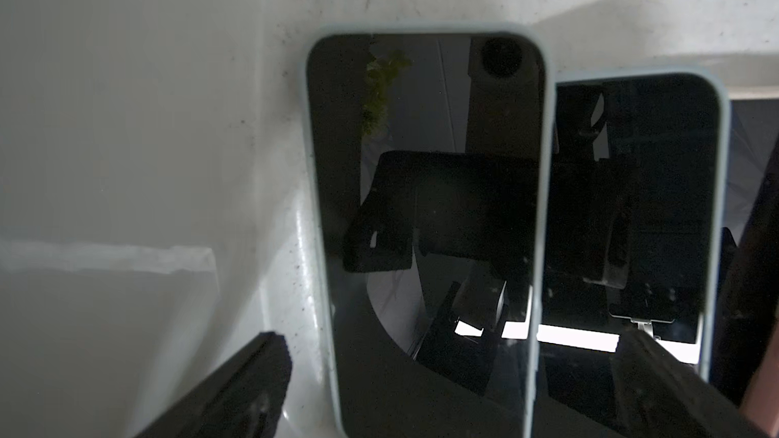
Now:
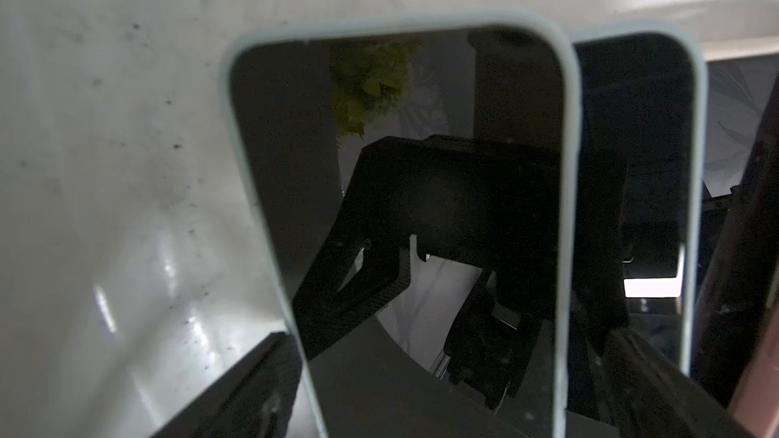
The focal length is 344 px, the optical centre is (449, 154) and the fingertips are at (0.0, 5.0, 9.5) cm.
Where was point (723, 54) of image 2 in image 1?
[742, 96]
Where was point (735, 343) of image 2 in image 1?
[749, 351]
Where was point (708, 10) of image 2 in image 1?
[728, 61]
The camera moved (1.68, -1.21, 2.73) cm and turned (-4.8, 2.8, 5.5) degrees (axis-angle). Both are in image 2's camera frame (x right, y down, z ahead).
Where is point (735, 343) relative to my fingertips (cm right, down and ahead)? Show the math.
Match in image 1: (749, 351)
Lens distortion: small
Without the rotation = (749, 351) rotated by (4.8, -2.8, -5.5) degrees = (725, 282)
Disparity in y = 282 - 343 = -61 px
Pixels from centre = 282 - 154 = 128 px
Depth = (focal length · move down - pixels from centre · move ahead) / disparity = (344 · (-1.21) - 128 · 2.73) / (-61) = (-416.24 - 349.44) / (-61) = -765.68 / (-61) = 12.6 cm
Right of the camera ≈ 10.5 cm
Down from the camera ≈ 6.5 cm
Offset = (right, down, depth) - fingertips = (10.5, 6.5, 12.6) - (0.0, 5.0, 9.5) = (10.5, 1.5, 3.1) cm
Between the fingers? no
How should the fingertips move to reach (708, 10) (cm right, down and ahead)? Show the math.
Match in image 1: (728, 61)
Lens distortion: small
Without the rotation = (728, 61) rotated by (4.8, -2.8, -5.5) degrees = (697, 8)
Disparity in x = 697 - 708 = -11 px
Pixels from centre = 697 - 449 = 248 px
Depth = (focal length · move right - pixels from centre · move ahead) / disparity = (344 · 1.68 - 248 · 2.73) / (-11) = (577.92 - 677.04) / (-11) = -99.12 / (-11) = 9.0 cm
Right of the camera ≈ 6.8 cm
Down from the camera ≈ -3.6 cm
Offset = (right, down, depth) - fingertips = (6.8, -3.6, 9.0) - (0.0, 5.0, 9.5) = (6.8, -8.6, -0.5) cm
Between the fingers? no
